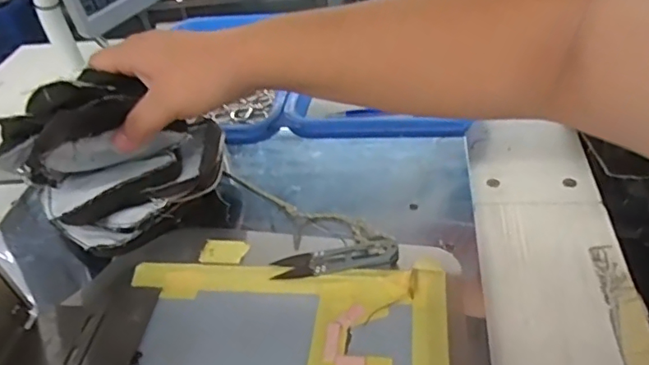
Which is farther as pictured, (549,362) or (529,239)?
(529,239)

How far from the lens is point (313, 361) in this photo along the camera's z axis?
14.75 inches

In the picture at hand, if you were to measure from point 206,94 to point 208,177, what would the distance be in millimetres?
90

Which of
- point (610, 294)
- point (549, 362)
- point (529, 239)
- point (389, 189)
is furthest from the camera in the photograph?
point (389, 189)

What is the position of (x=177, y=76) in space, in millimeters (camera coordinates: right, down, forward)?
(-113, -81, 413)

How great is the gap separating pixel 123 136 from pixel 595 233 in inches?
15.50

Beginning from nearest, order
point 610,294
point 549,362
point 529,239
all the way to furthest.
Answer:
point 549,362, point 610,294, point 529,239

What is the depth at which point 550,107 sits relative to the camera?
373mm

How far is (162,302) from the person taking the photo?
1.412 ft

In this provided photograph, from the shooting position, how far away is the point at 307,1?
246.3cm

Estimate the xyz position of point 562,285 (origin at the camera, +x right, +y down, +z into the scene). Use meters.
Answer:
(0.184, 0.080, 0.417)

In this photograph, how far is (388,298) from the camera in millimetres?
407

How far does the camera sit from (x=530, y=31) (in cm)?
35.0

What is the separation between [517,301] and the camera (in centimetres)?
40.9

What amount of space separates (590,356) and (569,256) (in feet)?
0.296

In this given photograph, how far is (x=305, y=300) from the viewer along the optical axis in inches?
16.27

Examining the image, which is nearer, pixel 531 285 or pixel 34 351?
pixel 34 351

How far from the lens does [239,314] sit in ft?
1.344

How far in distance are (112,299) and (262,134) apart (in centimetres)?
24.4

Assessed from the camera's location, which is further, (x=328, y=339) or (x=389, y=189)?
(x=389, y=189)

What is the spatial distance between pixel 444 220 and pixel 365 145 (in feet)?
0.424

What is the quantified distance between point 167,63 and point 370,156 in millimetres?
219

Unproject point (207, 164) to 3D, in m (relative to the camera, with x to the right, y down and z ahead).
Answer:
(-0.105, -0.017, 0.483)
